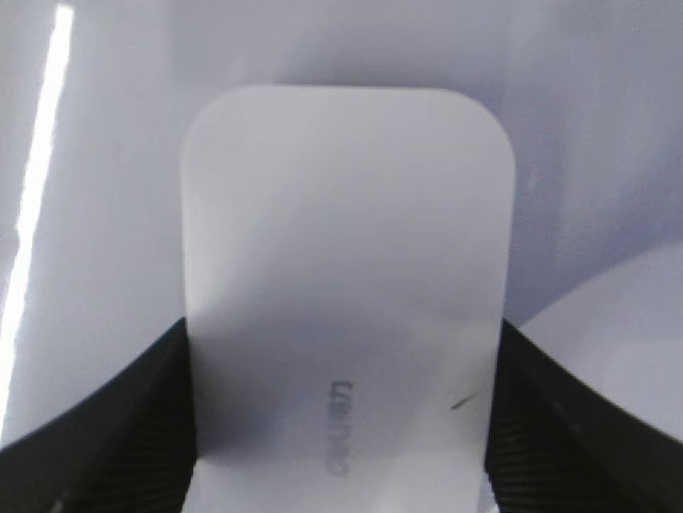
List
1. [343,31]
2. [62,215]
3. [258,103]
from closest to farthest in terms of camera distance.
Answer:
[258,103]
[343,31]
[62,215]

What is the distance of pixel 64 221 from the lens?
132mm

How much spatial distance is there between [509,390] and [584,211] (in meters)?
0.049

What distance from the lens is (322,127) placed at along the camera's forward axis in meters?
0.091

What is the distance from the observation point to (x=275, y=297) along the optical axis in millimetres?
100

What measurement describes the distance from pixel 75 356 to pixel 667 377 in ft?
0.513

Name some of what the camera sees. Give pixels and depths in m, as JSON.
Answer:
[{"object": "eraser", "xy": [344, 310], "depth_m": 0.101}]

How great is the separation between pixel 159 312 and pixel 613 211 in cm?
11.4

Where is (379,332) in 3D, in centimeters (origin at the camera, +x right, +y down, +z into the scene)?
(0.7, 1.9, 10.1)

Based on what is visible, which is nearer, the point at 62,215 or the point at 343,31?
the point at 343,31

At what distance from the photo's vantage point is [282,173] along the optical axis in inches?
3.70

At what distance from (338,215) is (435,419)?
0.047m

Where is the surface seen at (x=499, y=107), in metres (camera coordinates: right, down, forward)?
(0.034, -0.028, 0.114)

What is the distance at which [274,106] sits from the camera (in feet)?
0.299

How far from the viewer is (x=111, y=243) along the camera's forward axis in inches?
5.24

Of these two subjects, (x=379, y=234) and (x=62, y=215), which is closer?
(x=379, y=234)

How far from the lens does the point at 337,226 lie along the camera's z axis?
9.6cm

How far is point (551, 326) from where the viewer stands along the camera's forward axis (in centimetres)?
13.1
